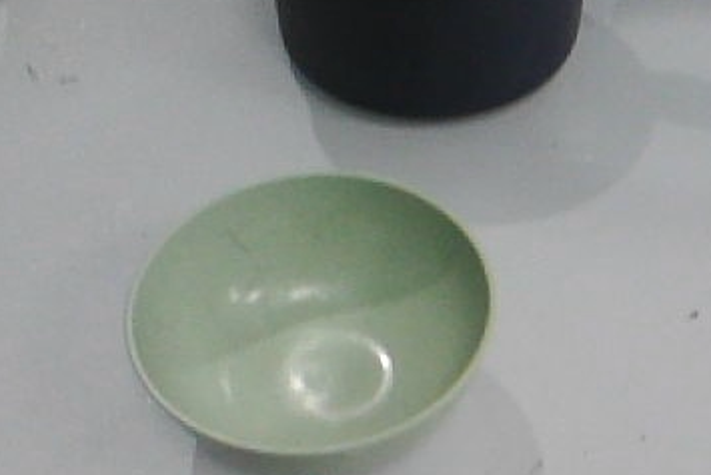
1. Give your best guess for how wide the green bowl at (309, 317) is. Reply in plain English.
I'd estimate 13.5 centimeters.
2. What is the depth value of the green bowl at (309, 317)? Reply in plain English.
Close to 43.5 centimeters.
